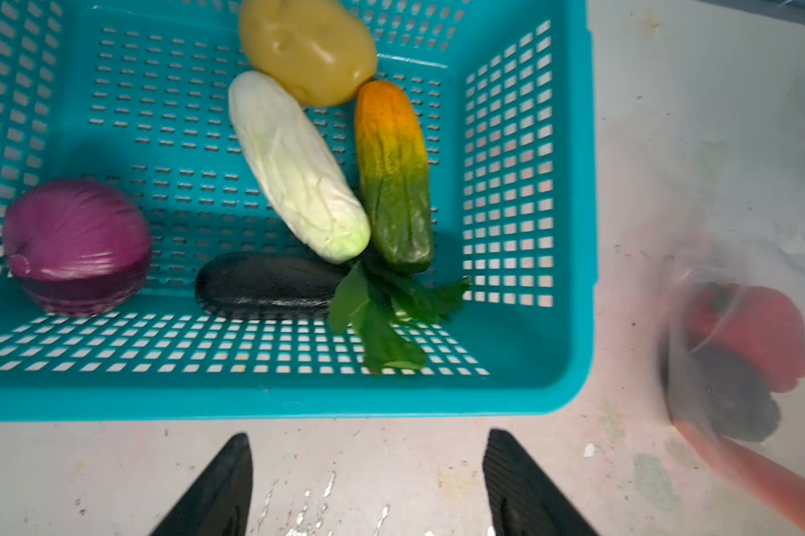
[request] For the dark eggplant to end up at the purple onion, does it shift right or left?
[reply] left
[request] Relative to the purple onion, is the white cabbage on the left or the right in the image?
[reply] right
[request] In this frame, does nudging the gripper right put more distance between it and the glossy yellow potato? Return a boolean.
[reply] true
[request] Would the fingertips end up short of the glossy yellow potato if the gripper moved forward exactly 40 cm? Return a boolean.
[reply] false
[request] Is advancing the gripper 7 cm too little to take its fingertips up to the purple onion? Return a boolean.
[reply] true
